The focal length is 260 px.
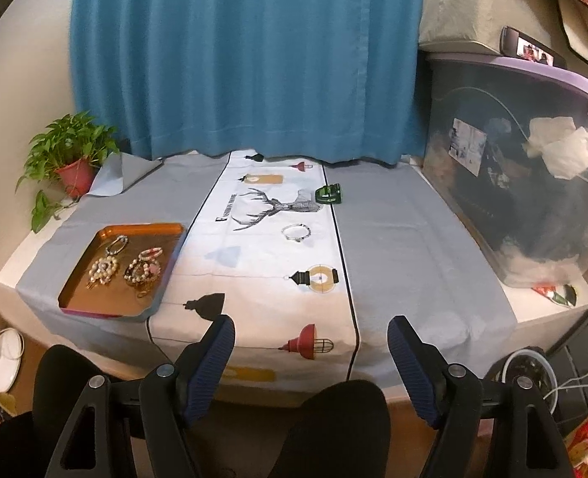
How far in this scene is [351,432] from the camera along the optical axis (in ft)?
0.775

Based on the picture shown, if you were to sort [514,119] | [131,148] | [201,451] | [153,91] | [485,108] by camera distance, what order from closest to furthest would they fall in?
1. [514,119]
2. [485,108]
3. [201,451]
4. [153,91]
5. [131,148]

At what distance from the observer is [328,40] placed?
55.7 centimetres

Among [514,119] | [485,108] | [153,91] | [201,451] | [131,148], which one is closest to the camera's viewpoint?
[514,119]

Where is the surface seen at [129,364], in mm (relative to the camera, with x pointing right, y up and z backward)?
(-370, -271, -435)

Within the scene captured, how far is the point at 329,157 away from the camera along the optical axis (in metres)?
0.768

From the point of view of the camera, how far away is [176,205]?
0.612m

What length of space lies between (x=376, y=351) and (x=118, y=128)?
1045 millimetres

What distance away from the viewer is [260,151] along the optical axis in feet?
2.673

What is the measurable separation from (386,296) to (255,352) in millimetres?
224

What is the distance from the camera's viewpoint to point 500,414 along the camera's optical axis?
0.050 meters

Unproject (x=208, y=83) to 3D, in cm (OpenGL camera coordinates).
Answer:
(-27.3, 48.6, -66.9)

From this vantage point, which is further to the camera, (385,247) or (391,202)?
(391,202)

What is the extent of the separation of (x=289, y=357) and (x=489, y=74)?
67.6 centimetres

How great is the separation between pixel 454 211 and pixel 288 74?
0.609 meters

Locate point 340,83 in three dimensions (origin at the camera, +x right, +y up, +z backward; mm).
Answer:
(124, 439, -622)

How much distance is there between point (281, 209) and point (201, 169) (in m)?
0.377

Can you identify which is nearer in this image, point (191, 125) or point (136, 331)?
point (136, 331)

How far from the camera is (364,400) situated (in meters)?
0.274

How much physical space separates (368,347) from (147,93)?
3.295 feet

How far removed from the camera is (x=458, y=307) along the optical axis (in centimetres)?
36.3

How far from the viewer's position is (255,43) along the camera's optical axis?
616 mm

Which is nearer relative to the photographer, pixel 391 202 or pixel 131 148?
pixel 391 202
